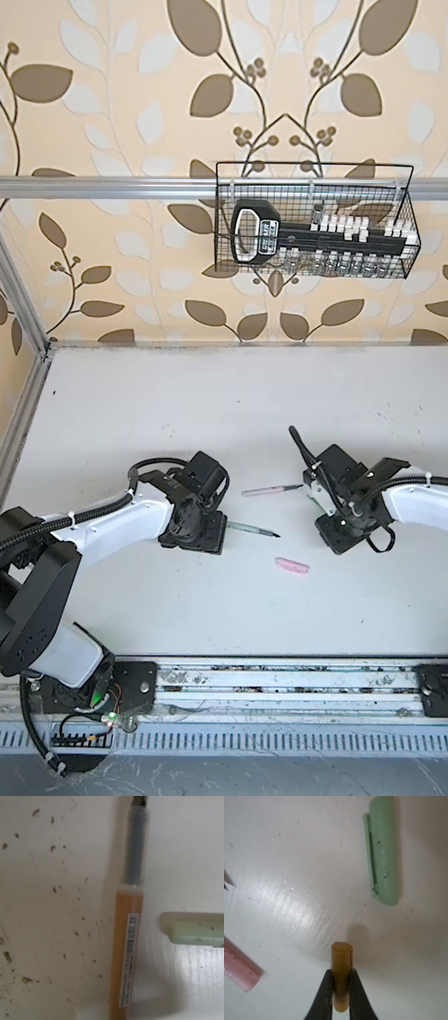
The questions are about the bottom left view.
Could you tell me how far apart the tan-brown pen @ <127, 943> and the spot at pixel <7, 972> really are?
around 0.061m
What is the direct line distance between the spot at pixel <21, 961> and the spot at pixel <154, 846>?
around 0.079m
Let me know the depth of the spot at pixel <7, 972>.
around 0.102m
Estimate how far from the lens the tan-brown pen @ <127, 943> is.
around 0.087m
How far away does the spot at pixel <86, 853> sit from the point where this was shot?
around 0.090m
Camera-to-spot at pixel <154, 846> range?
around 0.087m
What depth does the camera see the spot at pixel <21, 961> at?
around 0.101m
